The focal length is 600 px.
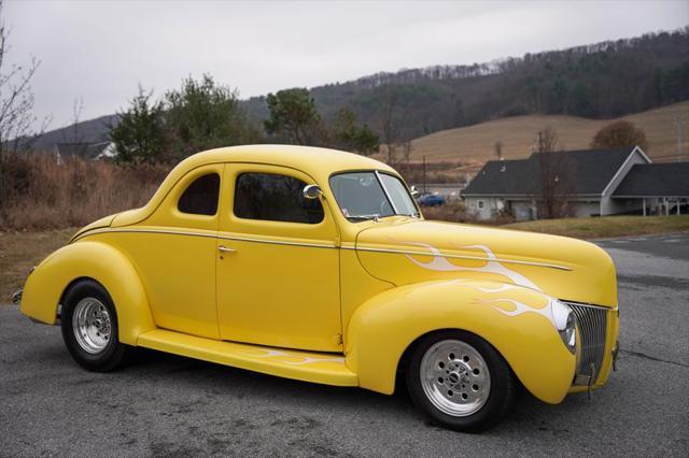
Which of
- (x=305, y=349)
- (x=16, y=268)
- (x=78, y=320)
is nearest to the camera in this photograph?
(x=305, y=349)

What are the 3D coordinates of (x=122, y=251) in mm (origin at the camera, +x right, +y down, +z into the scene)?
(-2127, 211, 5711)

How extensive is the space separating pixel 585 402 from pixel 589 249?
1.24 meters

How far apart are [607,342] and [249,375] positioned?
305 cm

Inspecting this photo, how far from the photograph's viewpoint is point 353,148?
1371 inches

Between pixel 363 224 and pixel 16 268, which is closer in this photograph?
pixel 363 224

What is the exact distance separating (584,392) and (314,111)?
101 ft

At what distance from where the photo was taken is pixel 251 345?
16.7ft

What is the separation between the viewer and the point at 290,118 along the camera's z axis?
3397cm

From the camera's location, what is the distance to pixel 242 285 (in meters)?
5.10

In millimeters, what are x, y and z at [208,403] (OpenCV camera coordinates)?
(-1085, 1393, 4754)

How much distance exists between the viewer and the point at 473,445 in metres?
3.91

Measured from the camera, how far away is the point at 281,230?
4969 mm

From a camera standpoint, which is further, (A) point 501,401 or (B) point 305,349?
(B) point 305,349

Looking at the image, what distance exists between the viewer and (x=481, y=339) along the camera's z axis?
13.3 ft

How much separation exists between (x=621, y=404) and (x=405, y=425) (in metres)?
1.76

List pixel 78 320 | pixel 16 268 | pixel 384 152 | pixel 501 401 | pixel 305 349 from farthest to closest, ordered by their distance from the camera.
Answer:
pixel 384 152 → pixel 16 268 → pixel 78 320 → pixel 305 349 → pixel 501 401

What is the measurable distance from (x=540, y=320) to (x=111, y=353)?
12.5 ft

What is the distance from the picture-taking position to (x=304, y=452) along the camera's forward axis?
12.6ft

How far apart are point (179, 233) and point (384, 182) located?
1.95 meters

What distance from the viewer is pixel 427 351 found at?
13.9 feet

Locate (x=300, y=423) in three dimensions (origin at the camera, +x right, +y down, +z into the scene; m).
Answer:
(-0.32, 1.41, 4.32)

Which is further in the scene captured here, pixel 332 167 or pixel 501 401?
pixel 332 167
